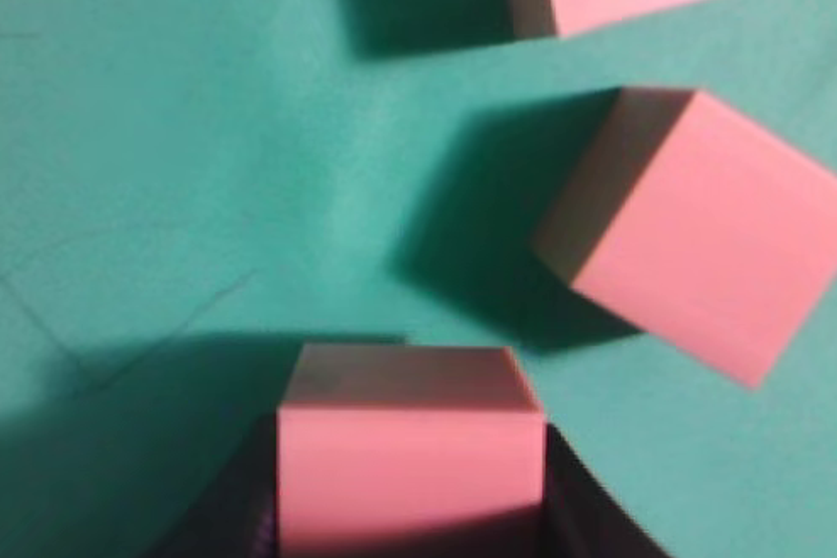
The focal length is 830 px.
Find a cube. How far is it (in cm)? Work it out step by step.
Location: (693, 223)
Edges: (584, 156), (817, 299)
Size in the image = sqrt((817 - 584)**2 + (299 - 156)**2) = 273 px
Real size ~ 3.9 cm
Distance from the camera = focal length * real size / size in the image = 830 * 3.9 / 273 = 11.9 cm
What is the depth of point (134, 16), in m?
0.129
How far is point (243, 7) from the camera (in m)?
0.130
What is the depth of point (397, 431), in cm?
9.6
